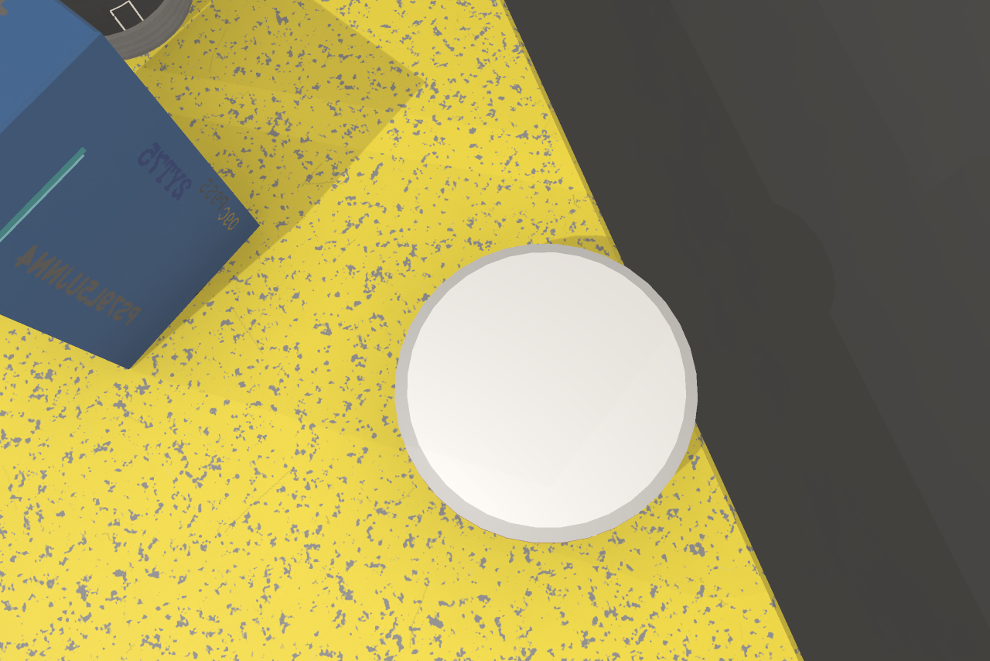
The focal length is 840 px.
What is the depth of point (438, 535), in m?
0.26
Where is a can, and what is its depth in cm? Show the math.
Location: (546, 393)
Edges: (395, 393), (697, 393)
Span in pixels = 697 - 395 = 302 px
Real span ≈ 8.4 cm
Distance from the camera = focal length · real span / span in pixels = 840 · 8.4 / 302 = 23.4 cm
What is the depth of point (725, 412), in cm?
88.4
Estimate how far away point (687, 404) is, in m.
0.23
